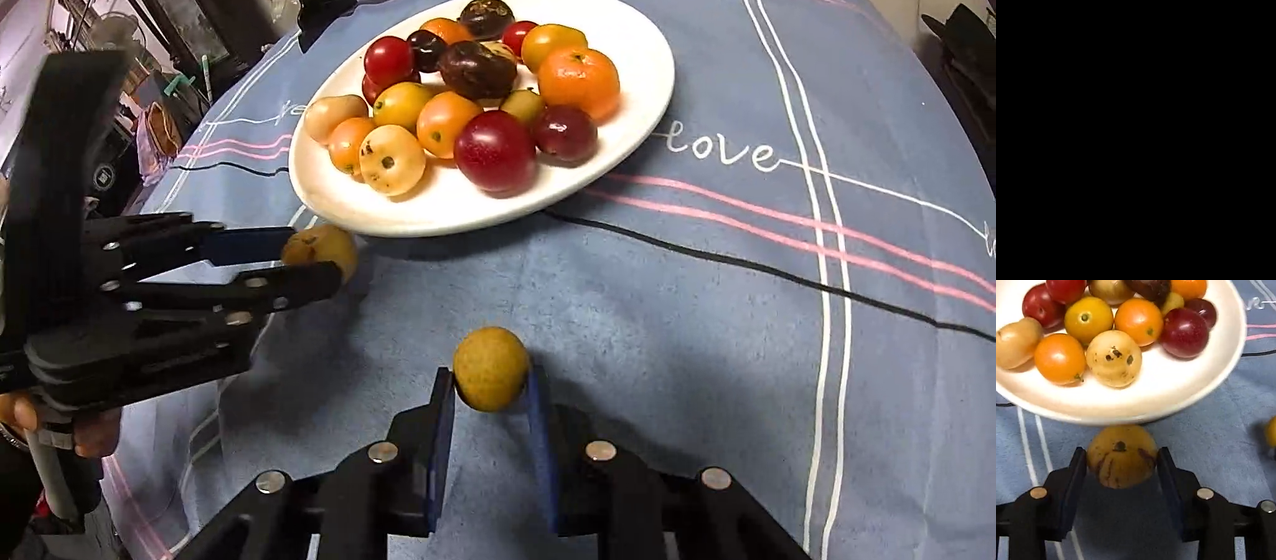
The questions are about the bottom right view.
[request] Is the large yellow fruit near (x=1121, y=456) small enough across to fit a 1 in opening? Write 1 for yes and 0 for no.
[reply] 0
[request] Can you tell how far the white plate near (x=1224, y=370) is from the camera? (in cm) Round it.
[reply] 14 cm
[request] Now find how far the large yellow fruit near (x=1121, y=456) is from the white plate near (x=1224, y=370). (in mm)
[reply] 93 mm
